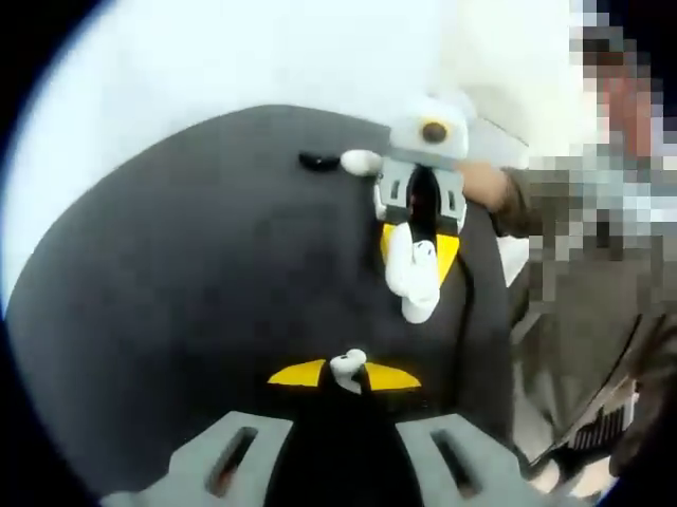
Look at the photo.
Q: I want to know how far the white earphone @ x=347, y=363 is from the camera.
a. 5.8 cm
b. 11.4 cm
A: b. 11.4 cm
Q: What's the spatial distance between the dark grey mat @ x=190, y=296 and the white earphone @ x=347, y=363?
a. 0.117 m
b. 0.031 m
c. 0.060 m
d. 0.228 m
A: a. 0.117 m
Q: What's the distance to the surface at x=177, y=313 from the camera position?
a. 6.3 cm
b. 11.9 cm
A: b. 11.9 cm
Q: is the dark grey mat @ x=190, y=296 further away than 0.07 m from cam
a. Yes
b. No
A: a. Yes
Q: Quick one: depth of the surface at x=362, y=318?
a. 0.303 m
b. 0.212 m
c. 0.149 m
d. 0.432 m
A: c. 0.149 m
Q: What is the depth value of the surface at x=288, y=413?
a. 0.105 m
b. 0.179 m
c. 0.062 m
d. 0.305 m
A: c. 0.062 m
